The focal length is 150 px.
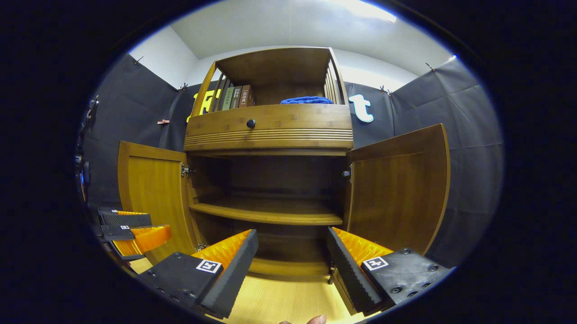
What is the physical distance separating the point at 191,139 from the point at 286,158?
0.458 meters

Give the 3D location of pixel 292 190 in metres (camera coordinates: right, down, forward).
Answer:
(0.017, 0.139, 0.707)

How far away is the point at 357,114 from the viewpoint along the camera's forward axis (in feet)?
3.104

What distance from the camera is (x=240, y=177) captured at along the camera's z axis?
0.726m

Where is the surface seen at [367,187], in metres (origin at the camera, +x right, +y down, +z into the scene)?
(0.166, 0.053, 0.271)

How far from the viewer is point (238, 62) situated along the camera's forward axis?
0.518 m

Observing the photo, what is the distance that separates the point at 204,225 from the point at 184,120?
84.3cm

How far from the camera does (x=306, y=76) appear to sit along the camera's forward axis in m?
0.683

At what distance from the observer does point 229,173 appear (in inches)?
28.36

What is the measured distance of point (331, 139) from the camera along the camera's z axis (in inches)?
14.40

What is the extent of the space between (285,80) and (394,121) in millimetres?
960

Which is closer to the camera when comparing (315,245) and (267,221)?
(267,221)

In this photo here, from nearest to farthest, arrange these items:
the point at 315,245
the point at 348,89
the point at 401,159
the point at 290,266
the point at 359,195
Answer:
the point at 401,159
the point at 359,195
the point at 290,266
the point at 315,245
the point at 348,89

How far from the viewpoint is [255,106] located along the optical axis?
39.7 cm

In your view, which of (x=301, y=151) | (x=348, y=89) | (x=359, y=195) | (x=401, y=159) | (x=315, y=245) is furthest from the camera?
(x=348, y=89)

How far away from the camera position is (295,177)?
71.4 cm

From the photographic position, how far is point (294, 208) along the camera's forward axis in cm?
51.8

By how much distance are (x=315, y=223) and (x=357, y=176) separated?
0.198 metres

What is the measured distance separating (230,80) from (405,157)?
0.938m

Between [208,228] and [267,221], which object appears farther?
[208,228]

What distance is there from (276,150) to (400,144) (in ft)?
0.977

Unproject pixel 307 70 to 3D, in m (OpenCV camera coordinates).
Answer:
(0.097, -0.592, 0.625)

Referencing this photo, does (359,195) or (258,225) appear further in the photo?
(258,225)
